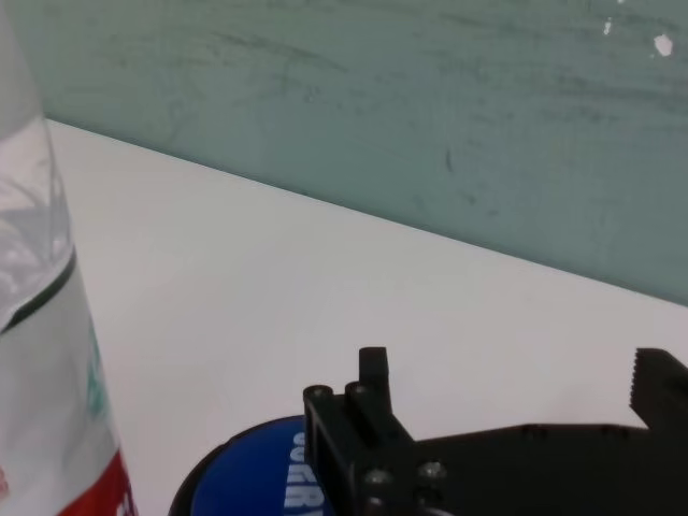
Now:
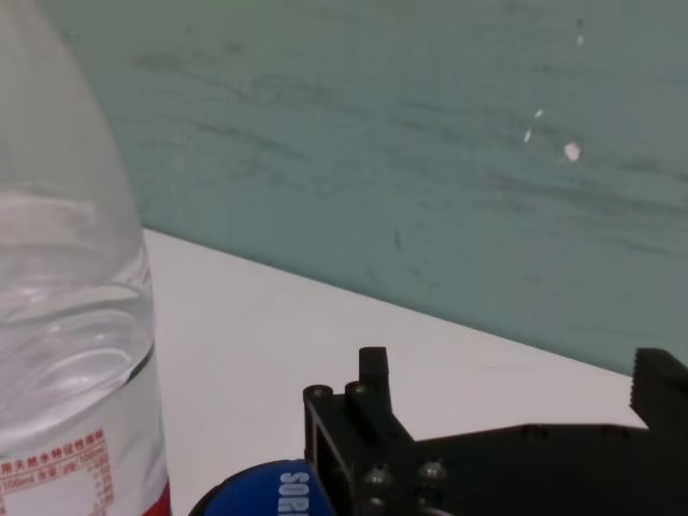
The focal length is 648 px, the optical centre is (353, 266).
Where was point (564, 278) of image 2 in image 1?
[648, 204]
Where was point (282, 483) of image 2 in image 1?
[295, 445]
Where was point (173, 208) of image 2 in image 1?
[202, 133]
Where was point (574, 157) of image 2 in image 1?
[666, 52]
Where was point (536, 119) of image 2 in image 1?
[619, 7]
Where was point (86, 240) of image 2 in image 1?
out of view
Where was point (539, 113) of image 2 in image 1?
[621, 0]
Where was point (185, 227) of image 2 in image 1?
[215, 155]
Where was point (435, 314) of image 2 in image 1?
[490, 248]
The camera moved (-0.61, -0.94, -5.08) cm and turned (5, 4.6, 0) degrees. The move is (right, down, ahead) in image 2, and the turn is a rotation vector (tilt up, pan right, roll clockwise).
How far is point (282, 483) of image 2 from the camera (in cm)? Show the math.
Same point in image 1: (295, 445)
Lens distortion: small
Corrected for the turn = (295, 445) rotated by (-5, -4.6, 0) degrees = (240, 510)
Parallax in x = 240 - 282 = -42 px
Pixels from centre = 240 - 353 = -113 px
Depth = (focal length × move right - pixels from centre × move ahead) / parallax = (648 × (-0.61) - (-113) × (-5.08)) / (-42) = (-395.28 - 574.04) / (-42) = -969.32 / (-42) = 23.1 cm
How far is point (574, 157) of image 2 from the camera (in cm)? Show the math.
Same point in image 1: (666, 52)
Lens distortion: small
Corrected for the turn = (666, 52) rotated by (-5, -4.6, 0) degrees = (598, 119)
Parallax in y = 119 - 157 = -38 px
Pixels from centre = 119 - 266 = -147 px
Depth = (focal length × move down - pixels from centre × move ahead) / parallax = (648 × (-0.94) - (-147) × (-5.08)) / (-38) = (-609.12 - 746.76) / (-38) = -1355.88 / (-38) = 35.7 cm
